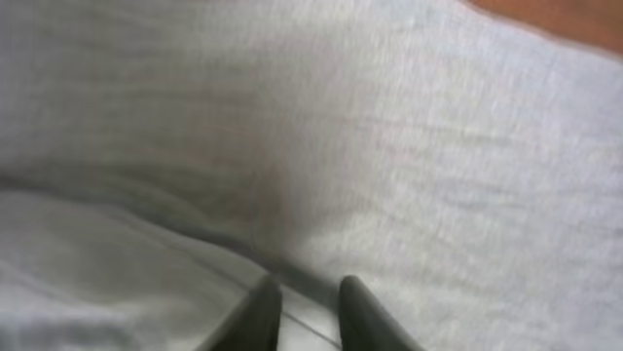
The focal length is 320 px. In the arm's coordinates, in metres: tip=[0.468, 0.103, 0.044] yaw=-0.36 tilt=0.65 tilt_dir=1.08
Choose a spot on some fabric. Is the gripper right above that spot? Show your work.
Fabric: at (380, 136)
Spot straight below the gripper: (297, 274)
Error right in the picture: about 0.040 m
Error up in the picture: about 0.067 m
Picture right, in the arm's axes = (cos(yaw), sin(yaw)) = (cos(-0.36), sin(-0.36)) = (0.936, -0.352)
Picture up, in the arm's axes = (-sin(yaw), cos(yaw)) = (0.352, 0.936)
Move = error right * picture right + error up * picture up = 0.040 * (0.936, -0.352) + 0.067 * (0.352, 0.936) = (0.061, 0.049) m
Target = tip + move = (0.468, 0.103) + (0.061, 0.049) = (0.529, 0.152) m
Distance to move = sqrt(0.061^2 + 0.049^2) = 0.078 m
Lined up (within 0.02 m)? 0.078 >= 0.02, so no
